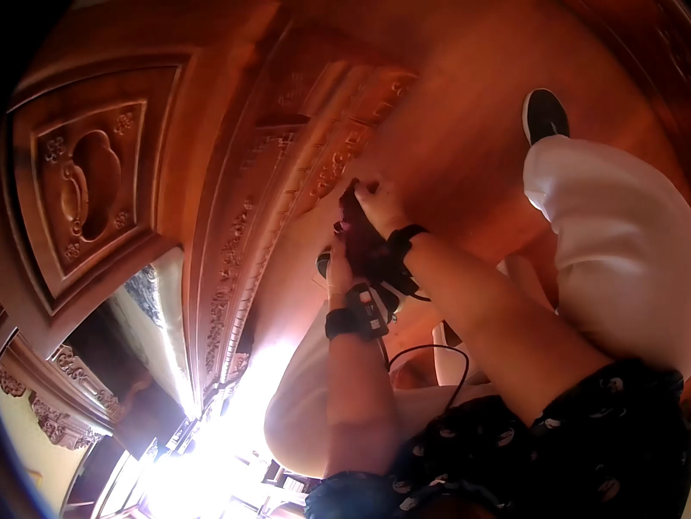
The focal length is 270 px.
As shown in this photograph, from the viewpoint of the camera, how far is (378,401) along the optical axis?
0.287 m

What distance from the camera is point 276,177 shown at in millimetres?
336

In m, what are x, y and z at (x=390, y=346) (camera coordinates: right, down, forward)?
(0.125, 0.246, 0.716)

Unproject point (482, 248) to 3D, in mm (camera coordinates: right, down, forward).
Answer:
(283, -24, 502)

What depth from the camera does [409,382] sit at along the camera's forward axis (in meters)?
0.687

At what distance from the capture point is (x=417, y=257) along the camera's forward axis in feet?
1.025

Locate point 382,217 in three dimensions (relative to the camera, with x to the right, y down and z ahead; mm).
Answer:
(51, -58, 365)

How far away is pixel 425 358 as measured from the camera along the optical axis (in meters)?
0.773

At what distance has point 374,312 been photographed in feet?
1.068

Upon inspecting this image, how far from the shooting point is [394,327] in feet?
2.314

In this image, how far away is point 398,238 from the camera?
0.334 m

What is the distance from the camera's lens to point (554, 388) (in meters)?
0.112
